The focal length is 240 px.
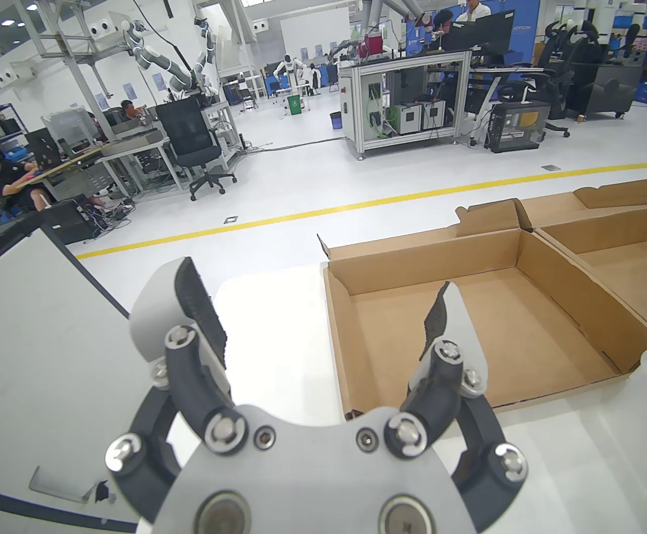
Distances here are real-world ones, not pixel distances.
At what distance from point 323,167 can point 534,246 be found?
2.817 metres

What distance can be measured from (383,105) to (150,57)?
2.635m

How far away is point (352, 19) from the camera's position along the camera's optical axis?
16.673 ft

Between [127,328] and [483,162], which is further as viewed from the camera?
[483,162]

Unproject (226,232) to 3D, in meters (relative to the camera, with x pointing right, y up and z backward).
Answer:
(-0.783, 0.335, -2.129)

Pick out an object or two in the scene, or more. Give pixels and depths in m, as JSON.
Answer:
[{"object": "aluminium-framed equipment rack", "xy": [404, 95], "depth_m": 2.806}, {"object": "green bin", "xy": [294, 105], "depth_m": 5.423}, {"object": "black office chair", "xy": [194, 137], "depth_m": 2.714}]

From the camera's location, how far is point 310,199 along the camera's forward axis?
2.336m

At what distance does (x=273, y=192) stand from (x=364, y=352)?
2.524m

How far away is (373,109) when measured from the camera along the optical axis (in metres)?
2.685

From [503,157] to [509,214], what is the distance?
2.704m

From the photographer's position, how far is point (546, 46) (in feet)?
8.736

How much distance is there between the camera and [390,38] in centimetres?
337.2

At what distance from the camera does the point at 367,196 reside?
86.17 inches

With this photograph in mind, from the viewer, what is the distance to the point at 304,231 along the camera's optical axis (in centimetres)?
194.3

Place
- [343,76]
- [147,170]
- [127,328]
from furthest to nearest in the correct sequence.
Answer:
[147,170] → [343,76] → [127,328]

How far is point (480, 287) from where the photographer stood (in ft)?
1.214

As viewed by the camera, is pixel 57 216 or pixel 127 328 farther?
pixel 57 216

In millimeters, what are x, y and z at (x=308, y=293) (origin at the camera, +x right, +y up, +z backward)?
(-11, -42, -440)
